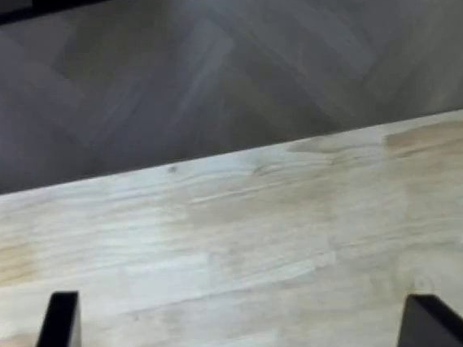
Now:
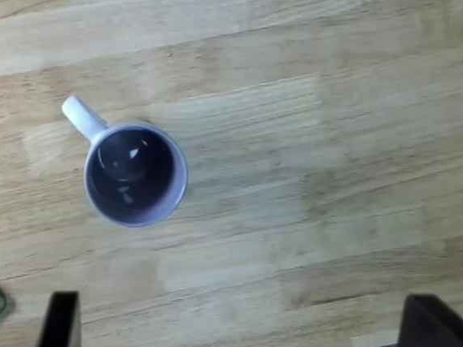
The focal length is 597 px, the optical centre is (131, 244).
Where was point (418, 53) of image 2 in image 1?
[370, 308]
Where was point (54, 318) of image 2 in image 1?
on the gripper
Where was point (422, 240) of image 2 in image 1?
out of view
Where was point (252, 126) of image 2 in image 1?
out of view
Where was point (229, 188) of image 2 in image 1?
out of view
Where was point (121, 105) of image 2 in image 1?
out of view
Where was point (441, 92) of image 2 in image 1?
[394, 341]
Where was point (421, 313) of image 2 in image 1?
on the gripper
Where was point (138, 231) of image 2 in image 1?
out of view
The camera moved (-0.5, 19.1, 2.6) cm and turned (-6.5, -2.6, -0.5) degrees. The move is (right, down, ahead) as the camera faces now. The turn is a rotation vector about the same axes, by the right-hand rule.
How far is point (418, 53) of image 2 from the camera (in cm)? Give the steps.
In image 1: (370, 308)
Lens distortion: small
Corrected for the turn = (370, 308) rotated by (6.5, 2.6, 0.5) degrees = (400, 243)
Parallax in y = 243 - 53 = 190 px
Pixels from centre = 243 - 244 = -1 px
Depth = (focal length * move down - pixels from centre * move ahead) / parallax = (597 * 19.1 - (-1) * 2.6) / 190 = (11402.7 - (-2.6)) / 190 = 11405.3 / 190 = 60.0 cm
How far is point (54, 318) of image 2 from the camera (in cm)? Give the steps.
In image 1: it moves with the camera, so can't triangulate
Depth ~ 13.9 cm
